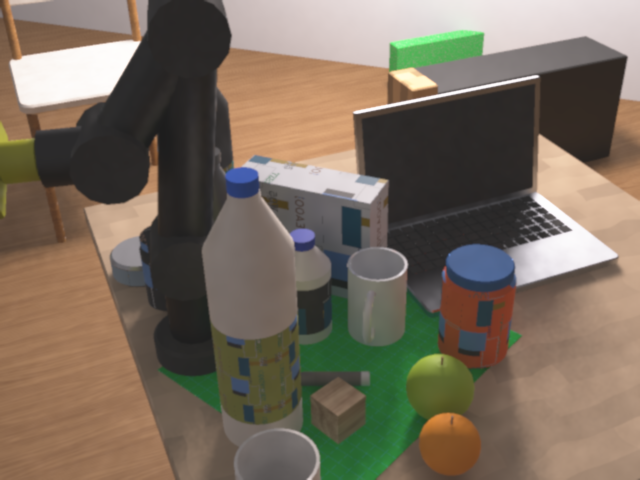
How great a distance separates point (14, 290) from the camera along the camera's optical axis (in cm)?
234.0

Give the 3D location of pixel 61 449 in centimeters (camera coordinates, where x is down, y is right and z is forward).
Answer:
(46.7, -57.6, 183.3)

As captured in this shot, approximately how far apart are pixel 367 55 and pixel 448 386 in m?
2.991

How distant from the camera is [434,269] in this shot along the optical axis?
112.7 cm

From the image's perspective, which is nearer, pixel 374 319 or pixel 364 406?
pixel 364 406

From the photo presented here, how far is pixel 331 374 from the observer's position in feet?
3.117

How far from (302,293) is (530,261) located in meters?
0.352

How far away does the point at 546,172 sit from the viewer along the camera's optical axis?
137.6 centimetres

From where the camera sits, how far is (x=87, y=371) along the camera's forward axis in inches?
80.57

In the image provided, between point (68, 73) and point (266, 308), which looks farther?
point (68, 73)

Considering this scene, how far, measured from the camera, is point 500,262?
0.935 meters

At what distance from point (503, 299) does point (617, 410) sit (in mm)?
176

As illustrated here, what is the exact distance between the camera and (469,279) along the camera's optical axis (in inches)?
35.81

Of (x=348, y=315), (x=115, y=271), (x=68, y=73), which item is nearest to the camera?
(x=348, y=315)

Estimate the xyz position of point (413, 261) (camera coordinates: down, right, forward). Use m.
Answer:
(0.030, 0.130, 1.143)

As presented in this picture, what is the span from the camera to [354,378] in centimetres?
94.7

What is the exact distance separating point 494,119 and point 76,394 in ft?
4.145

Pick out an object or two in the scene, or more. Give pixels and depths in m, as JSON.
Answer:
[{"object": "bottle", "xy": [253, 313], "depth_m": 0.775}]
